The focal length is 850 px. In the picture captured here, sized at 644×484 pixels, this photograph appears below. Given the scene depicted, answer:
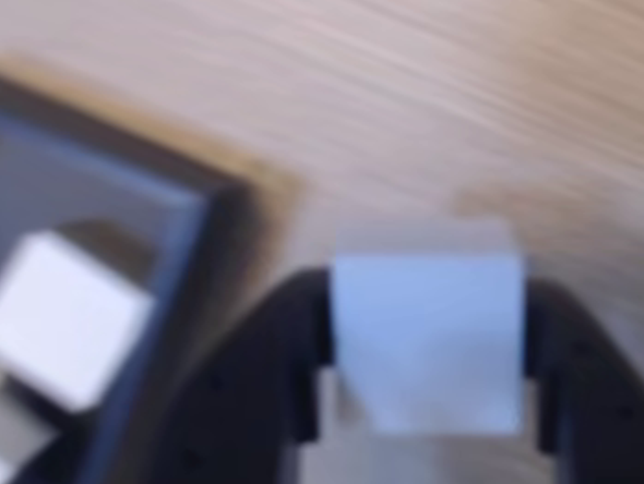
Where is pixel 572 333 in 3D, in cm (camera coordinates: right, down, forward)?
(3.3, 1.2, 10.8)

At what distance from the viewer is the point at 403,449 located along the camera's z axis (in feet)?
0.539

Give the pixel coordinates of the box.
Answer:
[187, 196]

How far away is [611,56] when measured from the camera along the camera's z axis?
0.146m

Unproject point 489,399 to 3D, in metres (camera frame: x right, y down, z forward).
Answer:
(0.024, 0.023, 0.121)

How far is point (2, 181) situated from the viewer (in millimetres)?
176

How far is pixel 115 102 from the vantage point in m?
0.166

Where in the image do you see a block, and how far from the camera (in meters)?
[429,338], 0.120 meters

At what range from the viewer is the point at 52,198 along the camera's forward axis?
6.84 inches

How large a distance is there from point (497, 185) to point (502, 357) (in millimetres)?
44

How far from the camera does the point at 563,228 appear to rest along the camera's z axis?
0.151 meters

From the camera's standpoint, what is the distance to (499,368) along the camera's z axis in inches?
4.70

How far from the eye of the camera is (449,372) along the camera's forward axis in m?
0.121

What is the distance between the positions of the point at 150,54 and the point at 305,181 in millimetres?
41

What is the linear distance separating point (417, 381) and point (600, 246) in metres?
0.051
